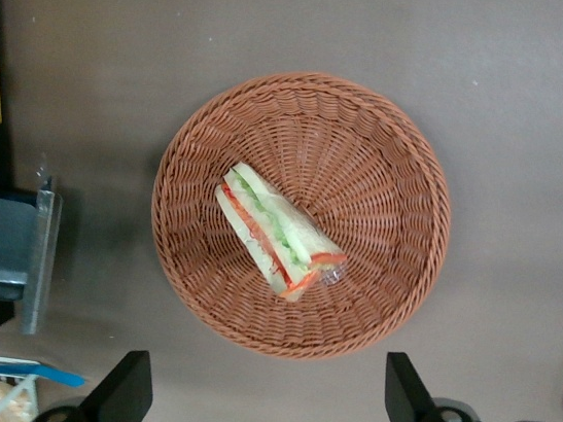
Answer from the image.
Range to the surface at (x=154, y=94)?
430 mm
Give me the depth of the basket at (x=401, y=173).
394 mm
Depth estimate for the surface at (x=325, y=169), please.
407 mm
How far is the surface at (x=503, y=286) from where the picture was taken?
438 mm
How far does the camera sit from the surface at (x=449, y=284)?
445 mm
